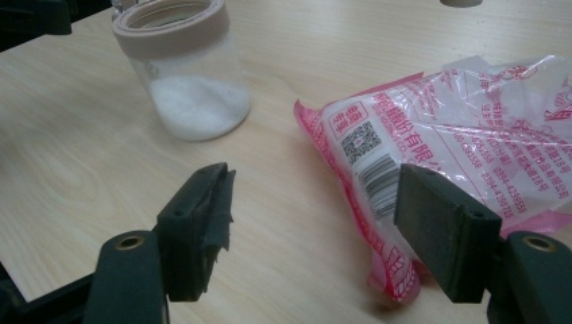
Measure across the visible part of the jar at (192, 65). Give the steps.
True size ≈ 7.2 cm
Edges: (140, 80), (235, 54)
Apparent size = sqrt((235 - 140)^2 + (80 - 54)^2) = 98 px
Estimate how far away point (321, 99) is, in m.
0.268
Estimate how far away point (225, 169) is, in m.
0.102
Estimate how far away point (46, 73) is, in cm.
38.6
